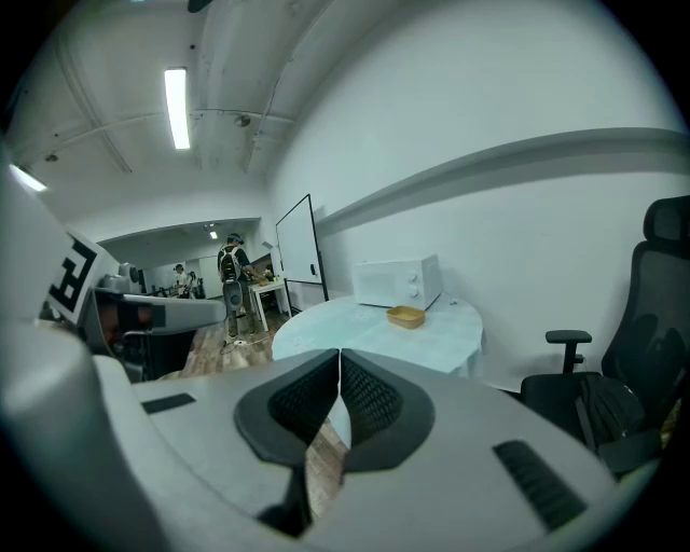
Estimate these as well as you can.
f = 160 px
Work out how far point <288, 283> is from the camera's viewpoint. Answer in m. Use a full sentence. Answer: Point <288, 283> has a depth from the camera of 3.11 m.
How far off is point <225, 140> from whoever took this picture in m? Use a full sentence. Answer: From the lens, point <225, 140> is about 1.88 m away.
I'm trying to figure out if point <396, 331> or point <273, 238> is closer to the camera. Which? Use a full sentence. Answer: Between point <396, 331> and point <273, 238>, the one that comes first in depth is point <396, 331>.
